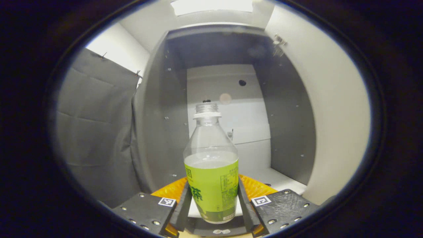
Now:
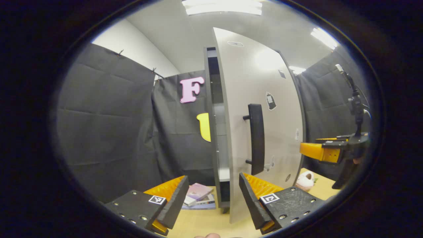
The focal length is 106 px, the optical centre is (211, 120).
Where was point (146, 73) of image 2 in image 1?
[129, 76]
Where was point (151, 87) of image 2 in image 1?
[132, 91]
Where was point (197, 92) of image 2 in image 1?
hidden
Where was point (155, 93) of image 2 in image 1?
[136, 98]
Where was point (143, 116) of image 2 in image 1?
[121, 123]
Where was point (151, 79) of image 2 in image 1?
[134, 82]
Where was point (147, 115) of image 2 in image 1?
[126, 122]
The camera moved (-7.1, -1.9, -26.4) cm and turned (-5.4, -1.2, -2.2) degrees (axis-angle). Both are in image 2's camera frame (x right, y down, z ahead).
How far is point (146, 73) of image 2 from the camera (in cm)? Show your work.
Match in image 1: (129, 76)
Lens distortion: too large to triangulate
Depth ≈ 108.5 cm
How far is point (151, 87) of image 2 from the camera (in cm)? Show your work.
Match in image 1: (132, 91)
Lens distortion: too large to triangulate
Depth ≈ 114.3 cm
